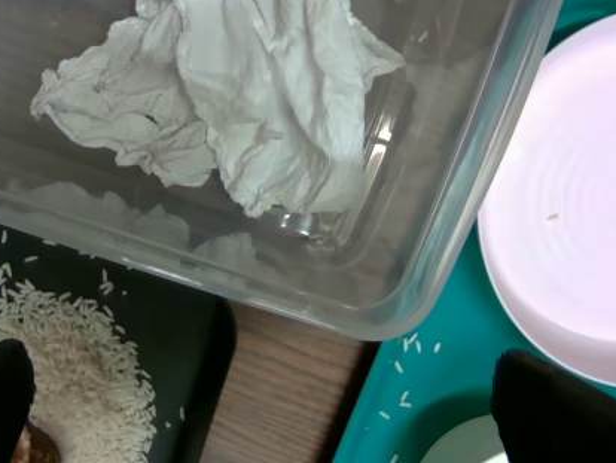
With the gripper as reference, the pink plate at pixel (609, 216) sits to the right.
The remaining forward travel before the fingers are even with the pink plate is 15.2 centimetres.
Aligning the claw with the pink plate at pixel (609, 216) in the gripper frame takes 18.2 centimetres right and 4.8 centimetres down.
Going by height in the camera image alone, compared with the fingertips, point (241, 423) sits lower.
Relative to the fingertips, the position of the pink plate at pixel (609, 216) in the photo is higher.
